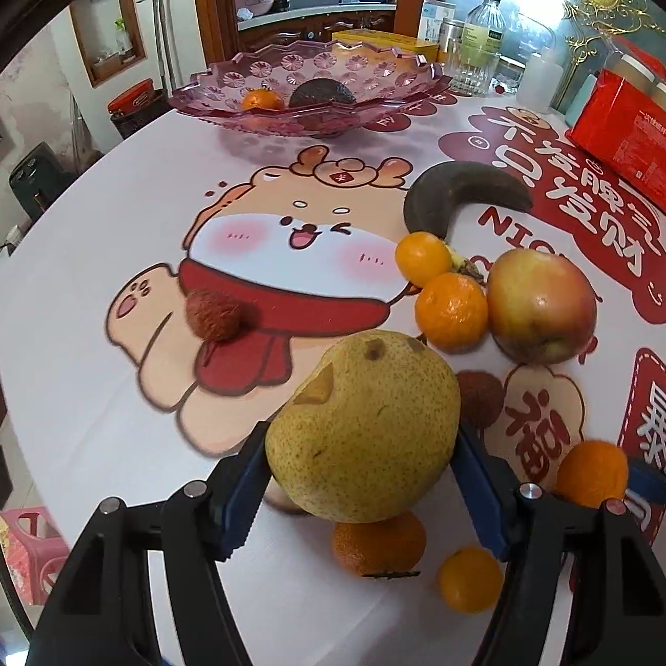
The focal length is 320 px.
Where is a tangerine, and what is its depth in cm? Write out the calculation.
Position in the image: (450, 308)
Edge pixels: (430, 280), (475, 344)
Size in pixels = √((475 - 430)² + (344 - 280)²) = 78 px
Actual size ≈ 4.0 cm
Depth = focal length · actual size / size in pixels = 320 · 4.0 / 78 = 16.4 cm
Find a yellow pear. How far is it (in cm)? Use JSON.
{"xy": [361, 438], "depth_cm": 8.3}
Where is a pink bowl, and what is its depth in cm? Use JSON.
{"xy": [387, 82], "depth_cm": 26.8}
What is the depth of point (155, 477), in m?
0.139
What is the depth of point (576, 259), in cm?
21.6
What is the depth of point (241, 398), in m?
0.160
